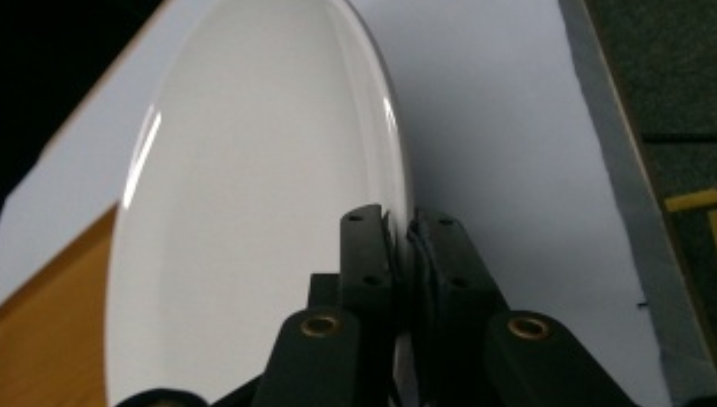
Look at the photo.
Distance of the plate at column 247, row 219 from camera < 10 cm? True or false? False
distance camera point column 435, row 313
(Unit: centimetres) 7.6 cm from the camera.
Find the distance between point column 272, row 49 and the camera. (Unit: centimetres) Depth: 19.2 cm.
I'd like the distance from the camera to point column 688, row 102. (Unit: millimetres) Roughly 748 mm.
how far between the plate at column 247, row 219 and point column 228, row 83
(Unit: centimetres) About 5.8 cm, straight-line.
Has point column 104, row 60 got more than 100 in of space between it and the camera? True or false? False
